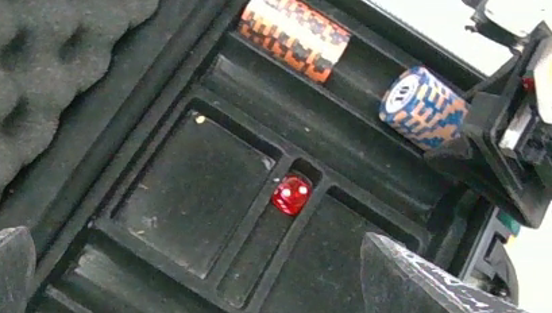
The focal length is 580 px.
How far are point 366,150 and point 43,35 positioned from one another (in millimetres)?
209

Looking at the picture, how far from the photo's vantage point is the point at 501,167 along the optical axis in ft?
0.93

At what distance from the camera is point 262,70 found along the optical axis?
0.37m

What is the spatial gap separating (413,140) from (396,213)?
48 millimetres

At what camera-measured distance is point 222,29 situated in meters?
0.36

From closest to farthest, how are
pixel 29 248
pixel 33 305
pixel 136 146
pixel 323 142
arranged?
1. pixel 29 248
2. pixel 33 305
3. pixel 136 146
4. pixel 323 142

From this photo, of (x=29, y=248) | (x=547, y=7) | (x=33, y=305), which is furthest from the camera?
(x=33, y=305)

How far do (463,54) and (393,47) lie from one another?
107 millimetres

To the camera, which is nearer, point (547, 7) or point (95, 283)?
point (547, 7)

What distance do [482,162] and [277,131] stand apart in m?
0.12

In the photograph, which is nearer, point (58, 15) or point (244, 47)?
point (58, 15)

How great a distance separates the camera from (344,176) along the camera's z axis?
37.7cm

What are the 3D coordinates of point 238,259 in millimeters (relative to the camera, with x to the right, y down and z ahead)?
(-23, 62, 349)

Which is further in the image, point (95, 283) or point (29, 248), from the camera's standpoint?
point (95, 283)

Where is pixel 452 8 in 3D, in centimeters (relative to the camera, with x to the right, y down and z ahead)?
(13.5, -11.4, 46.8)

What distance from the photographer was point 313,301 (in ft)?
1.15

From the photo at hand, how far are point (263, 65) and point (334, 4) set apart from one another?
0.193ft

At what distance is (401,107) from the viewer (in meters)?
0.36

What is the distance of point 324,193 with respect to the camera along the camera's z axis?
1.227 feet

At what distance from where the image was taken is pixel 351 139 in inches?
14.81

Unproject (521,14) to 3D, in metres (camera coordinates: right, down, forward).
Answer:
(0.098, -0.057, 0.247)

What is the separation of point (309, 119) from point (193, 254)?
0.361 ft

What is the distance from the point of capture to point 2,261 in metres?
0.12
